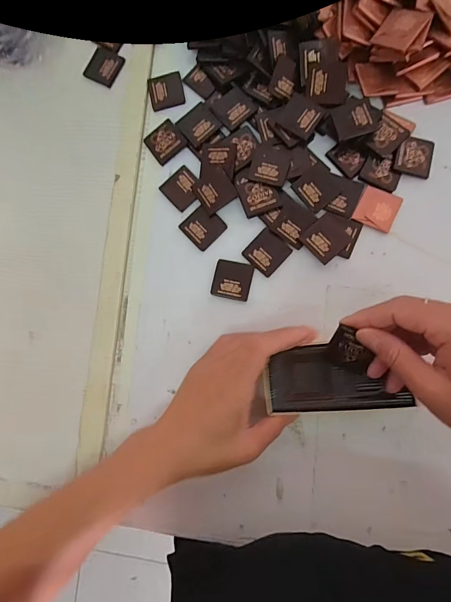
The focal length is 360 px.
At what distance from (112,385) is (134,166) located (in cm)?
21.5

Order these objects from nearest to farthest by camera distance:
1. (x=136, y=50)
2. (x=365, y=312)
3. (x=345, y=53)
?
(x=365, y=312) → (x=345, y=53) → (x=136, y=50)

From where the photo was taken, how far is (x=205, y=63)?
0.35 meters

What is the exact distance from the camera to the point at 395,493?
29.9cm

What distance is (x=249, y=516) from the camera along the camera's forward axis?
1.024 ft

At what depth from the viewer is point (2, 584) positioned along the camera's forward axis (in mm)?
251

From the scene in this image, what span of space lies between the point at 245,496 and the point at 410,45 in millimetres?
402

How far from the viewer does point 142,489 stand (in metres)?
0.27

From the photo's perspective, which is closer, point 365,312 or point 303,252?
point 365,312

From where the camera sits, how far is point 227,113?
0.34 metres

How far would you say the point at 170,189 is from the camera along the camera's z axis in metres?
0.35

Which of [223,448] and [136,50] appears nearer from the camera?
[223,448]

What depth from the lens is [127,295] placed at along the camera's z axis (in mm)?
348

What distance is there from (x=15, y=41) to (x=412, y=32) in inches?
14.56

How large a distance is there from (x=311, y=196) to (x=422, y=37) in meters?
0.15

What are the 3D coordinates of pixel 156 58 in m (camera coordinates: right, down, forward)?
(-0.070, -0.247, 0.367)

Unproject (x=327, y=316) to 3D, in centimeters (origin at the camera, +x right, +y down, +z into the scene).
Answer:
(9.0, 1.4, 32.1)

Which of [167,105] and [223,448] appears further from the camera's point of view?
[167,105]

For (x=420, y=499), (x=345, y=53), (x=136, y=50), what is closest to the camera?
(x=420, y=499)

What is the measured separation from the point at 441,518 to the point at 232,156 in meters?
0.36

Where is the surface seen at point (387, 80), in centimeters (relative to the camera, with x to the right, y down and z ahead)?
(14.7, -20.1, 32.9)

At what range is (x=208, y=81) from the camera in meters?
0.36

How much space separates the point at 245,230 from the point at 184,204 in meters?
0.06
